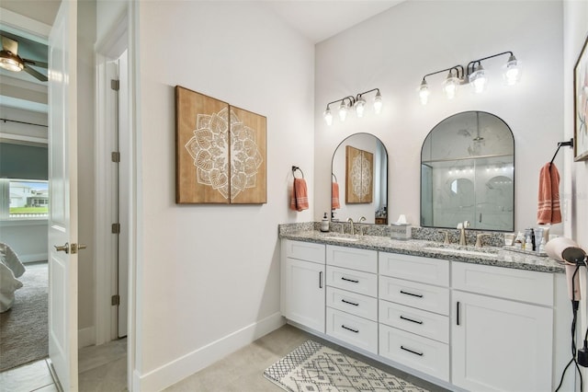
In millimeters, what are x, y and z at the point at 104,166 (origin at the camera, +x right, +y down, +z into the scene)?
(-1658, -261, 2307)

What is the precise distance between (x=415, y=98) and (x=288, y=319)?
7.95ft

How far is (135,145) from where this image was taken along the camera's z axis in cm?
167

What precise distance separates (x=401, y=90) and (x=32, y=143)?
6.37 metres

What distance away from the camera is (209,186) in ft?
6.48

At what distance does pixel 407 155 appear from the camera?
7.91 feet

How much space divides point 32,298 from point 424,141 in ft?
15.8

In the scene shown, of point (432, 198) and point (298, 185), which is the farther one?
point (298, 185)

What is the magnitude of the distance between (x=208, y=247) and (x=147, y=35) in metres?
1.46

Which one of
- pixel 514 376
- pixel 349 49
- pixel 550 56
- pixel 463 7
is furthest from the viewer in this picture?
pixel 349 49

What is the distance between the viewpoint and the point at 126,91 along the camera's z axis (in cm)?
243

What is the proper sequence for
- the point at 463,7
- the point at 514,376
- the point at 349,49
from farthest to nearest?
the point at 349,49 → the point at 463,7 → the point at 514,376

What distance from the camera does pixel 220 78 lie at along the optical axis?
209cm

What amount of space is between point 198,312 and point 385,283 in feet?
4.52

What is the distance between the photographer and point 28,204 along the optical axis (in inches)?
211

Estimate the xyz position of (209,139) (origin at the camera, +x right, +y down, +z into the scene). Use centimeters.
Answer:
(-63, -42, 197)

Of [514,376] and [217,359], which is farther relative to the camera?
[217,359]

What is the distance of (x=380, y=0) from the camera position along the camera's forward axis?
2.44 meters

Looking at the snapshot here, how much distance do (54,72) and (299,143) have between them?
79.0 inches

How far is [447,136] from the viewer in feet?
7.19

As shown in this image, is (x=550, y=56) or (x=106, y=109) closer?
(x=550, y=56)

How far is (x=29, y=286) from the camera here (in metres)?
3.71

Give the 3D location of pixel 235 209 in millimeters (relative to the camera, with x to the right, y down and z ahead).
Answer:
(-487, 111, 2205)
